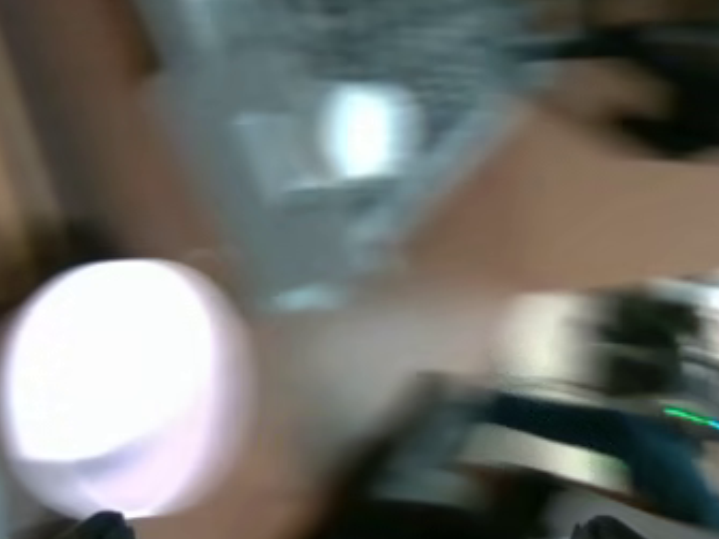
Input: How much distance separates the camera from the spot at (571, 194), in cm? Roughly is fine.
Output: I'd estimate 93 centimeters.
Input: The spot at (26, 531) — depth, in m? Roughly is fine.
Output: Roughly 0.30 meters.
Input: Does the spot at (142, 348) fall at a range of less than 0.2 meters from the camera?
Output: No.
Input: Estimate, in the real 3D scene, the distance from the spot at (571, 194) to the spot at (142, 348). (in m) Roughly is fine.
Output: My estimate is 0.72 meters.
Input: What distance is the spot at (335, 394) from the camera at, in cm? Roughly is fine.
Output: It's about 49 centimeters away.
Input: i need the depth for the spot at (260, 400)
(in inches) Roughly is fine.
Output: Somewhere near 17 inches.
